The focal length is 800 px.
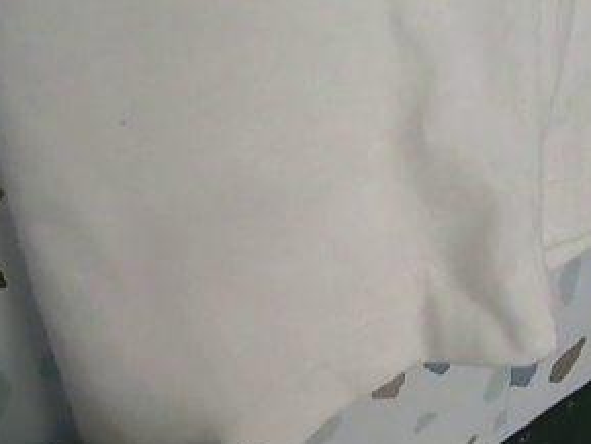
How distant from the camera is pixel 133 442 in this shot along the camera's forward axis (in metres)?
0.139

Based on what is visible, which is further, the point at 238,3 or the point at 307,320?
the point at 307,320

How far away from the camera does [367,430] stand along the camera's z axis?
20.4 cm

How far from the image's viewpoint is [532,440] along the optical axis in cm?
26.8

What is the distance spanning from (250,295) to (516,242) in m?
0.066

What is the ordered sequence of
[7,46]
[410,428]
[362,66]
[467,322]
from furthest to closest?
[410,428]
[467,322]
[362,66]
[7,46]

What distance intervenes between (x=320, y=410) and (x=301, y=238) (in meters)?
0.041

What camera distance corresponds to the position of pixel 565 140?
0.725 ft

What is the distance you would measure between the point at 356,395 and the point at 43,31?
0.107 meters

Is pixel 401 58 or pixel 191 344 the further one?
pixel 401 58

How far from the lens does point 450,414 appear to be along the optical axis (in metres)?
0.230

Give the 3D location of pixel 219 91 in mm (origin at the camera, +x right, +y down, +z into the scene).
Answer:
(-14, -23, 144)

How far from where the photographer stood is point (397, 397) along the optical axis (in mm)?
210

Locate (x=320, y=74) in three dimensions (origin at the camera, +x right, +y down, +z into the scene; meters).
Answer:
(0.004, -0.028, 0.159)

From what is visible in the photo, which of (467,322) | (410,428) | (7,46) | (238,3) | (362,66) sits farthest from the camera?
(410,428)

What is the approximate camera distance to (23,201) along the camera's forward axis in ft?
0.391

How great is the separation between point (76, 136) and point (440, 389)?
0.137 meters

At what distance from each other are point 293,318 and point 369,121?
0.141 feet

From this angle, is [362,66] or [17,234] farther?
[362,66]

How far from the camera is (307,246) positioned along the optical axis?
164mm

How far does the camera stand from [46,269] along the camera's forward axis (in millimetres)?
122

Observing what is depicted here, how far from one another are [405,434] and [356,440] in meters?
0.020

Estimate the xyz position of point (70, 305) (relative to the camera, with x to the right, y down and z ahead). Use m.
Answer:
(-0.036, 0.013, 0.126)
